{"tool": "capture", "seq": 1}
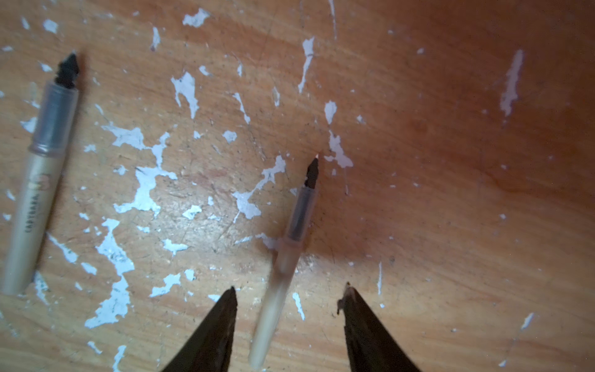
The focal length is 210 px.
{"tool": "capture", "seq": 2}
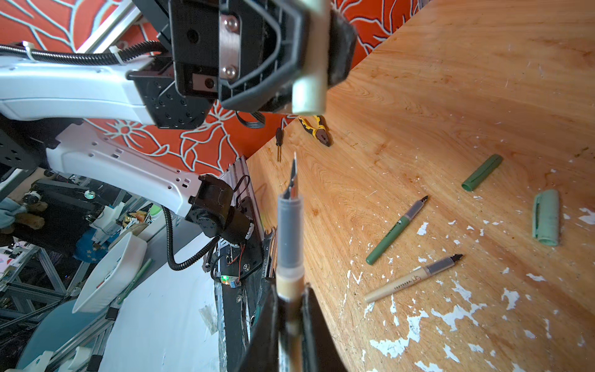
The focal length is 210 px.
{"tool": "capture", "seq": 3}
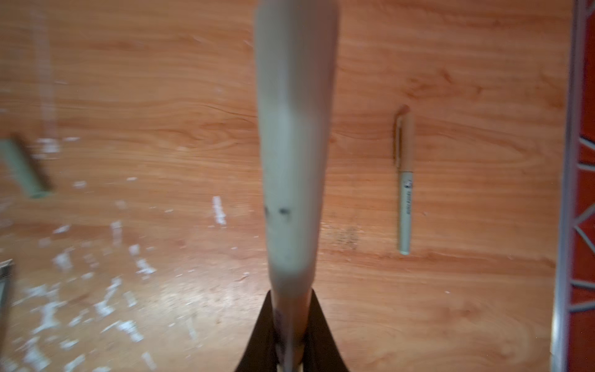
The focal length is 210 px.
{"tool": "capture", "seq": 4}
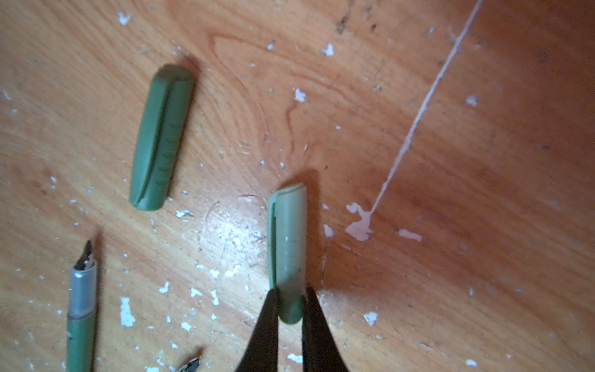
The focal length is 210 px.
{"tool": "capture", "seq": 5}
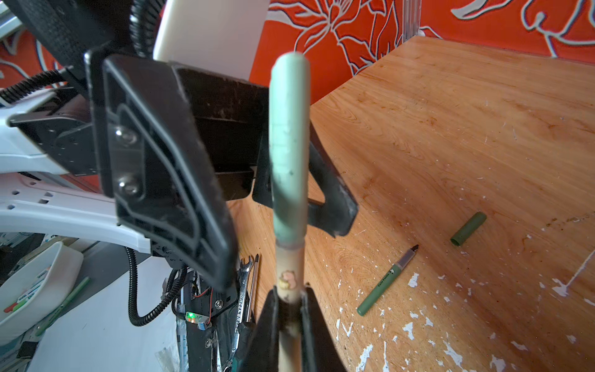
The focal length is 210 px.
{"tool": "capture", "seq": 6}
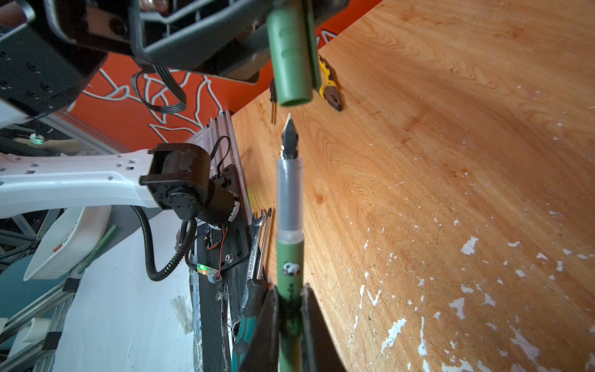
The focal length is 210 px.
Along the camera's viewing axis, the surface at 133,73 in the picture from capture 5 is 7.3 cm out.
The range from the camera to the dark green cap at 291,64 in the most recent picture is 7.0 cm.
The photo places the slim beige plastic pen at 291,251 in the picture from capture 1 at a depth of 11.8 cm.
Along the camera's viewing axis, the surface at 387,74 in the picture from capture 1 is 10.1 cm out.
